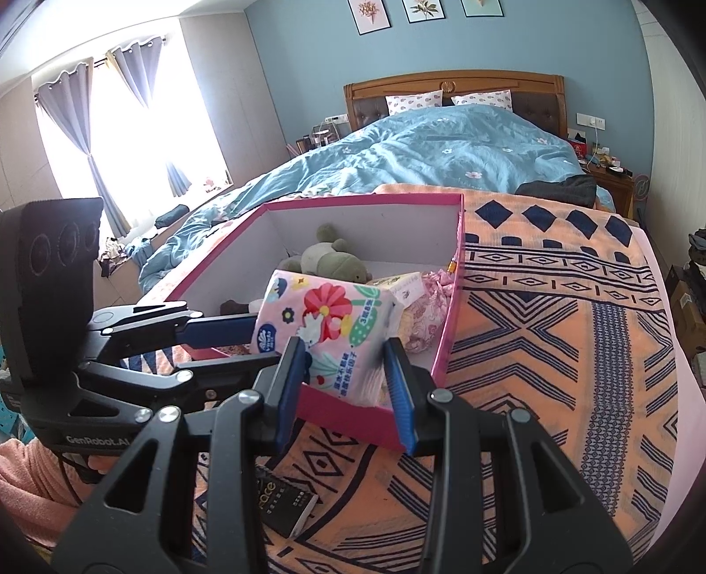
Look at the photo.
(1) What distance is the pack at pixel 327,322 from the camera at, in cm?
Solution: 12.2cm
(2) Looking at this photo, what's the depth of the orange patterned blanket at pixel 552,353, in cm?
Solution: 20.1cm
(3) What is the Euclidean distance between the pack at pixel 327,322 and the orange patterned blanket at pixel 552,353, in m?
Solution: 0.235m
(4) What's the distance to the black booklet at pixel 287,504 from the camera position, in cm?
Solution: 15.5cm
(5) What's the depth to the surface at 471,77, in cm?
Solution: 134.7cm
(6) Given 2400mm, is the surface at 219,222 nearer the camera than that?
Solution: yes
